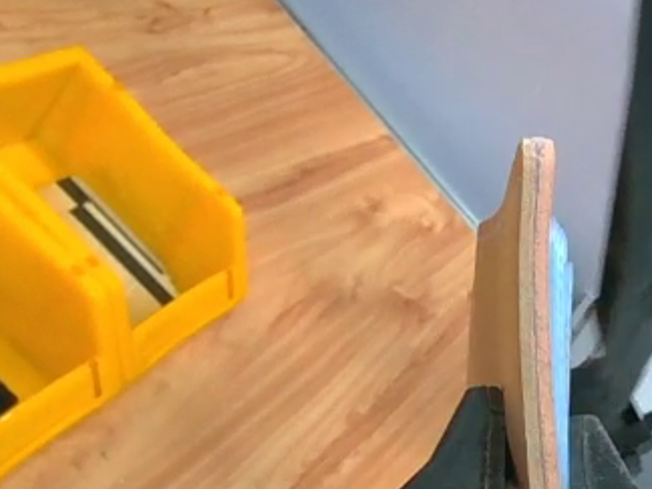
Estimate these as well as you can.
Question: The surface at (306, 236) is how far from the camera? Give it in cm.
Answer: 72.8 cm.

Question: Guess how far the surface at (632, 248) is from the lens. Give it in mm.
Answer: 197 mm.

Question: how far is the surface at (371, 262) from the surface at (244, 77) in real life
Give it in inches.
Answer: 7.8 in.

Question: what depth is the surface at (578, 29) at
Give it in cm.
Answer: 83.4 cm.

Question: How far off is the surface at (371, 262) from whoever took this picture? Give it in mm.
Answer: 755 mm.

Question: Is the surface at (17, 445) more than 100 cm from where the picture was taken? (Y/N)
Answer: N.

